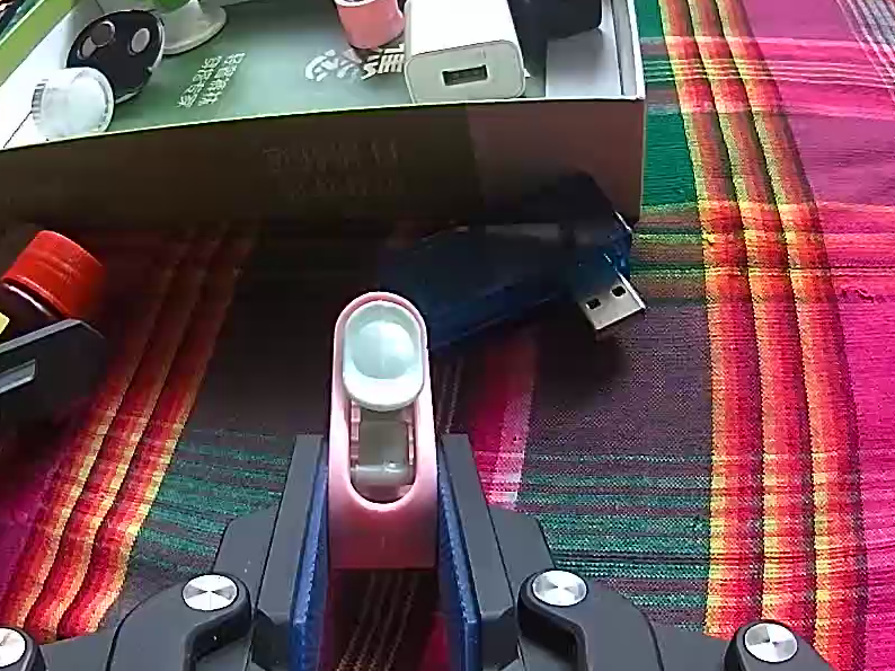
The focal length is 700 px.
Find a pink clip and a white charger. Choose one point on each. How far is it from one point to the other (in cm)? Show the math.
Pink clip: pixel (380, 424), depth ≈ 11.9 cm
White charger: pixel (462, 53), depth ≈ 18.3 cm
Gap across the image ≈ 9.1 cm
Depth gap = 18.3 − 11.9 = 6.4 cm
Distance = √(gap across the image² + depth gap²) = √(9.1² + 6.4²) = 11.1 cm
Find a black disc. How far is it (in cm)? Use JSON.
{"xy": [124, 47], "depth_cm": 24.8}
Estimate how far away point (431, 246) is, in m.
0.153
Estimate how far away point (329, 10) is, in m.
0.256
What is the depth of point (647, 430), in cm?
12.5
